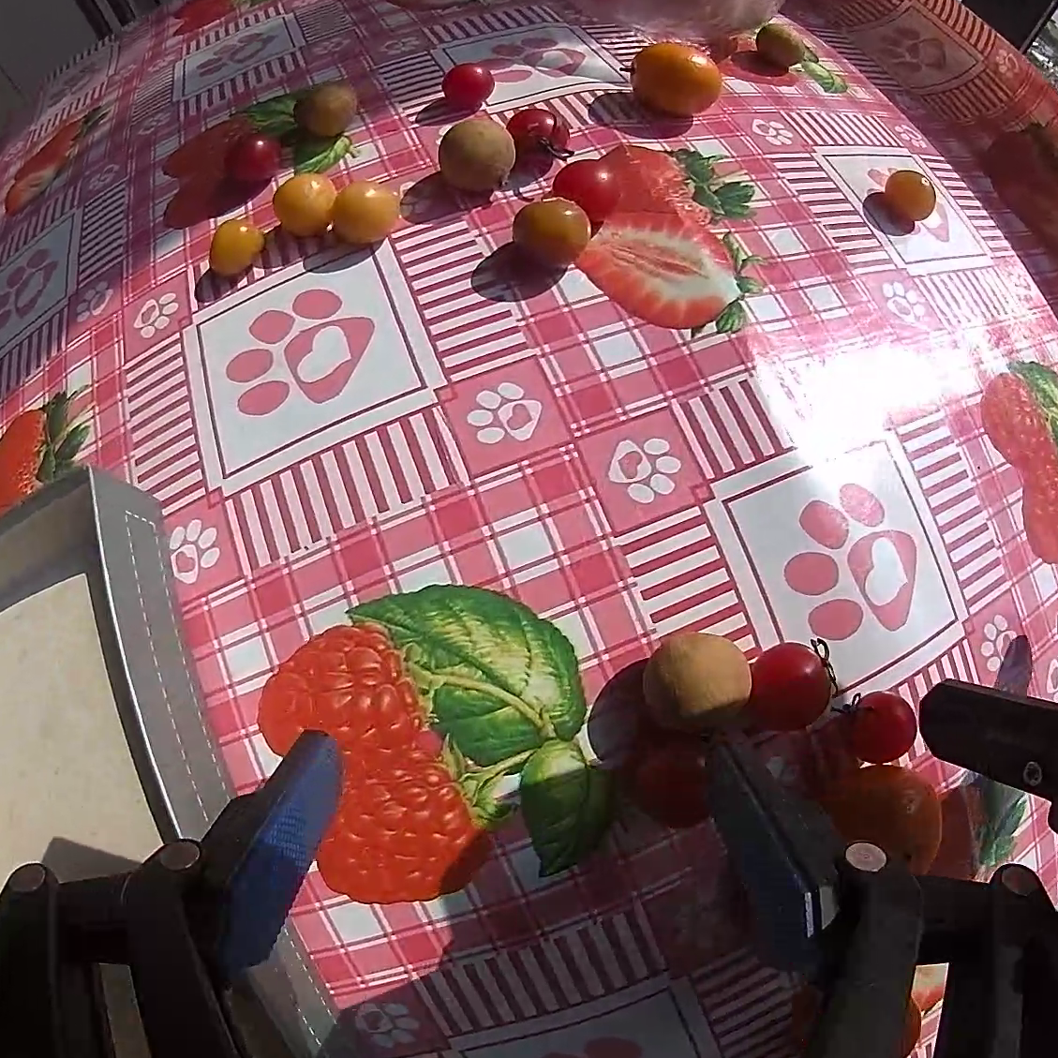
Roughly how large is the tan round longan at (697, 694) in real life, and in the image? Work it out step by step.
Real size: about 2.4 cm
Opposite edges: (697, 632), (697, 733)
Size in the image = 733 - 632 = 101 px
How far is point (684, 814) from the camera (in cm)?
12.6
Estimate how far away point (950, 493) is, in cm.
15.3
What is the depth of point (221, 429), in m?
0.156
